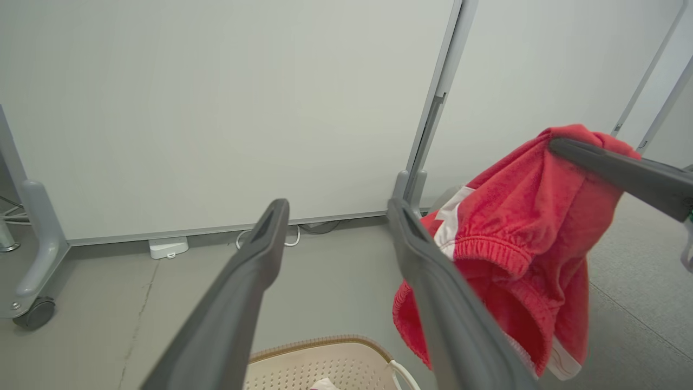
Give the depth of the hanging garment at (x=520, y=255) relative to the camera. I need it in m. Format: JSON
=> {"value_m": 0.159}
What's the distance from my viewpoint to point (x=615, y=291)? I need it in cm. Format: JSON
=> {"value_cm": 34.9}
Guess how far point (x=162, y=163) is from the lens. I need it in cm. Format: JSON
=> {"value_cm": 60.9}
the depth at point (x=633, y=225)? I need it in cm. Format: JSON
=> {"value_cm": 48.2}
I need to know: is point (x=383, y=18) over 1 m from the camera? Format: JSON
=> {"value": false}
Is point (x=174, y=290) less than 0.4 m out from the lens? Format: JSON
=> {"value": false}
